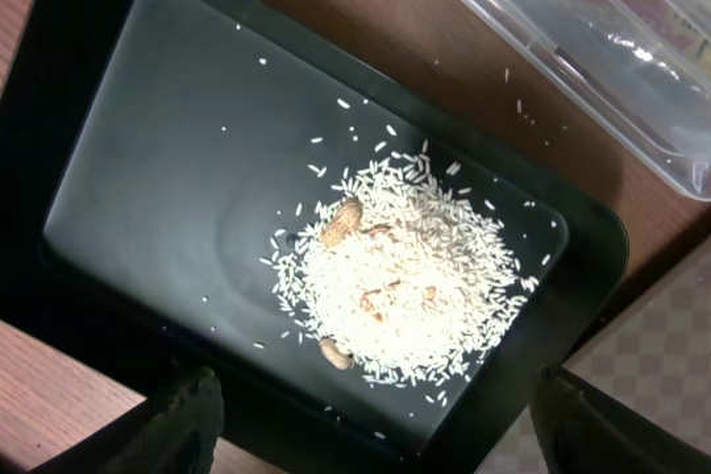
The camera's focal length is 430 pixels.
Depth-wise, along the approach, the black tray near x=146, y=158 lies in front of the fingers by 148 millimetres.
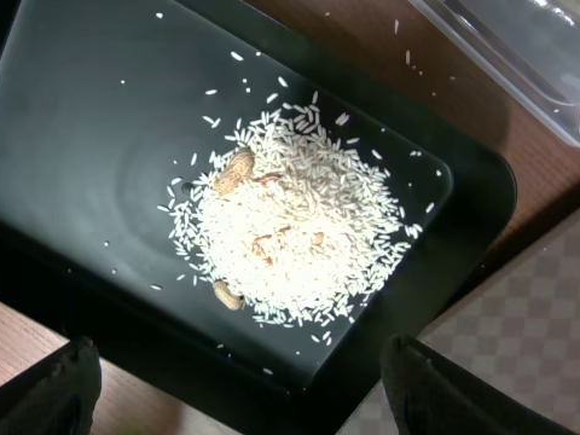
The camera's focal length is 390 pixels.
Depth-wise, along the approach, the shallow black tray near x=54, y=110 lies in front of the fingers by 151 millimetres.
